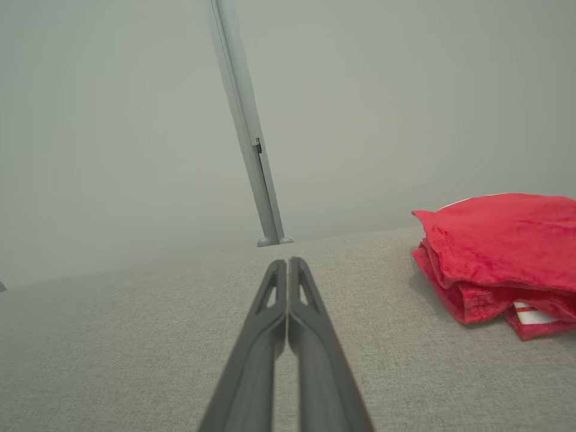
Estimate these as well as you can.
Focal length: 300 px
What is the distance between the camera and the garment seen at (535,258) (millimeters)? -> 226 mm.
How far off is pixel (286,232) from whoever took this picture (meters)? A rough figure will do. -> 0.80 m.
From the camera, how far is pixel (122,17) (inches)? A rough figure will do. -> 26 in.
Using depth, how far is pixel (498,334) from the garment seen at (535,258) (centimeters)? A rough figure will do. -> 7 cm.
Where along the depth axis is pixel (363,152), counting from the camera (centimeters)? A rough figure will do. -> 70 cm.
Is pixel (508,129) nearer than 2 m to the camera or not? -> Yes.
